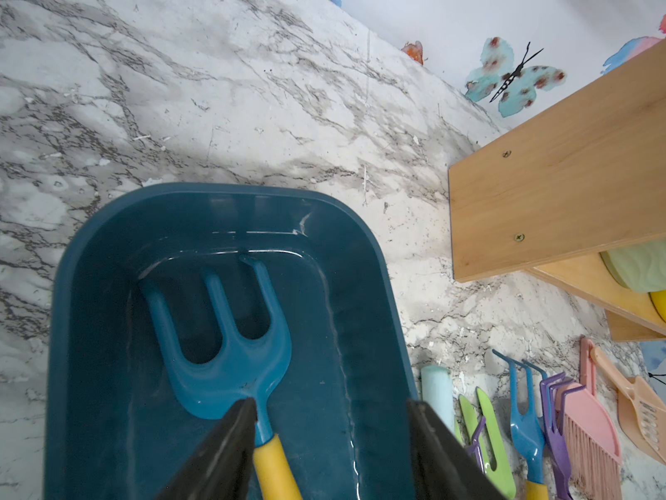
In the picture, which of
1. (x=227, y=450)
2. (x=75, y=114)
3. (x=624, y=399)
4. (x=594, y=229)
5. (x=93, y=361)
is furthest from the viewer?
(x=624, y=399)

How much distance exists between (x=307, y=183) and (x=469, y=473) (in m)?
0.229

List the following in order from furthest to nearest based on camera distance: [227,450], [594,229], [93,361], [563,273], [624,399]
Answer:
[624,399] → [563,273] → [594,229] → [93,361] → [227,450]

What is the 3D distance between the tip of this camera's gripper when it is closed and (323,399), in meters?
0.122

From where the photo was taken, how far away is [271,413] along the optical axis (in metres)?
0.185

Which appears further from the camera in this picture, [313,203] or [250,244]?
[250,244]

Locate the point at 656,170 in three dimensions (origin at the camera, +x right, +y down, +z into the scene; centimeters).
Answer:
(23.4, -5.4, 20.7)

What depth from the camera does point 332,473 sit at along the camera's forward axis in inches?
7.61

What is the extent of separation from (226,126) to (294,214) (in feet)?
0.366

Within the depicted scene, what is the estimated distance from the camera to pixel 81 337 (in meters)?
0.114

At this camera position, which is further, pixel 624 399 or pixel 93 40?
pixel 624 399

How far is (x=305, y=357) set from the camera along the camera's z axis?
0.208m

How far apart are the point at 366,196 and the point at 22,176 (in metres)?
0.250

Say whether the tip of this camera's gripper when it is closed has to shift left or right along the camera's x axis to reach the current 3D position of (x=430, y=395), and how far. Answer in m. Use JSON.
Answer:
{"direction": "right", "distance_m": 0.083}

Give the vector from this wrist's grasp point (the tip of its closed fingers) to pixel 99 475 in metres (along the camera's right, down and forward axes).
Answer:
(-0.102, 0.041, 0.026)

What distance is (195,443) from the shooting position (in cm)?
16.1

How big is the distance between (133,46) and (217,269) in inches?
7.00

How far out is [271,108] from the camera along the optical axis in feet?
0.864

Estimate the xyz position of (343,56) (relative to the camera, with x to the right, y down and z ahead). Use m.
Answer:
(0.012, -0.216, 0.338)

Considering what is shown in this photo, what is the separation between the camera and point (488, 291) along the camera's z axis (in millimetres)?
340

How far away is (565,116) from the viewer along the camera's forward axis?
10.60 inches

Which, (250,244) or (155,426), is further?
(250,244)

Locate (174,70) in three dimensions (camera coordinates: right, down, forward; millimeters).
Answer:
(-129, -136, 228)

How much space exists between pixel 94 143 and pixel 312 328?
190 mm

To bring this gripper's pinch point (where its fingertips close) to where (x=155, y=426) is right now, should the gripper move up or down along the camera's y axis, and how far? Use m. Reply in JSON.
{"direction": "down", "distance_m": 0.041}

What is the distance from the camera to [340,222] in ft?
0.628

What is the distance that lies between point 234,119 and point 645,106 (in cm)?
32.8
